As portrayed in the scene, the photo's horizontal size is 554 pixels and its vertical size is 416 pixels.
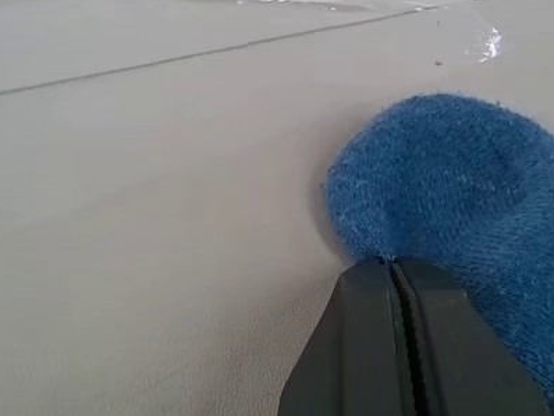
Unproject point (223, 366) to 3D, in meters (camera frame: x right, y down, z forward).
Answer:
(-0.009, 0.026, 0.089)

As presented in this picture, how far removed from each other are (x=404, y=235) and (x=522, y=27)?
119 mm

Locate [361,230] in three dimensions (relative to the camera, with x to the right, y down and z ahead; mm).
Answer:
(16, 4, 103)

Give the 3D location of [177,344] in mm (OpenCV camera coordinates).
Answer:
(-16, 22, 90)

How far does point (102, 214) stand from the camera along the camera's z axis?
0.105 m

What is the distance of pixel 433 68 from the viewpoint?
150 mm

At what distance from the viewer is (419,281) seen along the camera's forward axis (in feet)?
0.276

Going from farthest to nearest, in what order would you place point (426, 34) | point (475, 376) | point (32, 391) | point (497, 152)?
point (426, 34) > point (497, 152) > point (32, 391) > point (475, 376)

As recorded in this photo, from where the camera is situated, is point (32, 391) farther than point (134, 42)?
No

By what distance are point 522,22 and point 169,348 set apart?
0.537 feet

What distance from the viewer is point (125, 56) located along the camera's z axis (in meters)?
0.134

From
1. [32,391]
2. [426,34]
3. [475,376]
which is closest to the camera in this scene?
[475,376]

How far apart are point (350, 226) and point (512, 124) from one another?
4.6cm

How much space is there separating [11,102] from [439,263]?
0.092 m

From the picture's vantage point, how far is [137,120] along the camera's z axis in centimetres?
12.1

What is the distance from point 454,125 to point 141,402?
3.25 inches

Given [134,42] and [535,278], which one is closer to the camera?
[535,278]

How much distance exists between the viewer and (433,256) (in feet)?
0.330

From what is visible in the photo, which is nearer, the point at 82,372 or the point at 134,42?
the point at 82,372

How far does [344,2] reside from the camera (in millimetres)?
168

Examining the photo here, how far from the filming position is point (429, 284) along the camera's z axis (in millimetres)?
82

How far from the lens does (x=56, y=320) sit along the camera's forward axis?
0.297 ft

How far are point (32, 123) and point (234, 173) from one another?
4.1 cm
